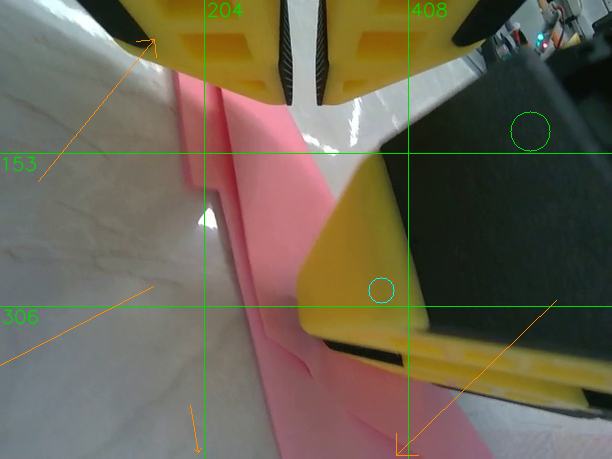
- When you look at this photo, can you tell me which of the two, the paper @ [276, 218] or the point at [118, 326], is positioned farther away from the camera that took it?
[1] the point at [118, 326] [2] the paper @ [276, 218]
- [2] the paper @ [276, 218]
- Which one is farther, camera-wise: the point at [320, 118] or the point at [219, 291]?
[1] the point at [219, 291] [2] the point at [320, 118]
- [2] the point at [320, 118]
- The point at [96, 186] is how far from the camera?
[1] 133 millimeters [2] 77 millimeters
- [2] 77 millimeters
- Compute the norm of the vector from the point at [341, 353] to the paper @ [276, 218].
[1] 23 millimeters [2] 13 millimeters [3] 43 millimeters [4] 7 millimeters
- [3] 43 millimeters
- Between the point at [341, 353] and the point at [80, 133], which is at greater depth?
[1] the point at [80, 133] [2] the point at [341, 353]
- [2] the point at [341, 353]
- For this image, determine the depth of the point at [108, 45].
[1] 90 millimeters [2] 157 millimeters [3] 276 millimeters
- [1] 90 millimeters
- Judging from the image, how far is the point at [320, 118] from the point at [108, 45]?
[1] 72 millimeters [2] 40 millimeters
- [1] 72 millimeters
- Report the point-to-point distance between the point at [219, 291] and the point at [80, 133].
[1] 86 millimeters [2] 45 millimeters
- [2] 45 millimeters
